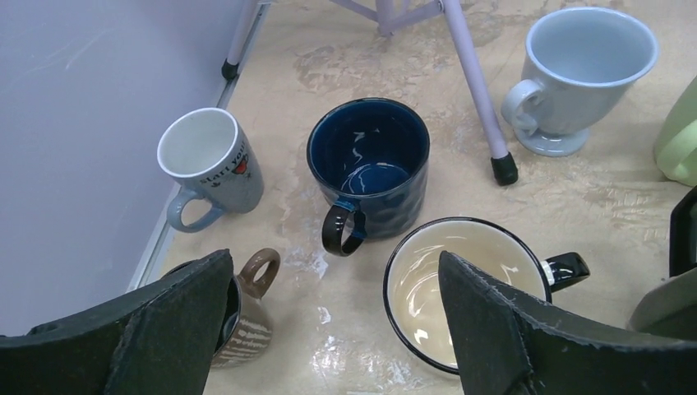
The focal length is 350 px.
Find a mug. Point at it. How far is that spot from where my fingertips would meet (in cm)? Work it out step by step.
Where the fingertips would meet: at (334, 258), depth ≈ 14.8 cm
Mug: at (187, 156), depth ≈ 29.6 cm
Forward = object depth - fingertip depth = 29.6 - 14.8 = 14.8 cm
Right of the fingertips ≈ -13.2 cm
Down from the fingertips ≈ -6.1 cm
Total distance = sqrt(forward^2 + right^2 + down^2) = sqrt(14.8^2 + (-13.2)^2 + (-6.1)^2) = 20.7 cm
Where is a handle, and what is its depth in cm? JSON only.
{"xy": [267, 255], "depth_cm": 23.7}
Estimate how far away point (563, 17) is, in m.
0.274
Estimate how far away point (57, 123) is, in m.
0.289
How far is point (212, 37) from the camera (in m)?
0.478
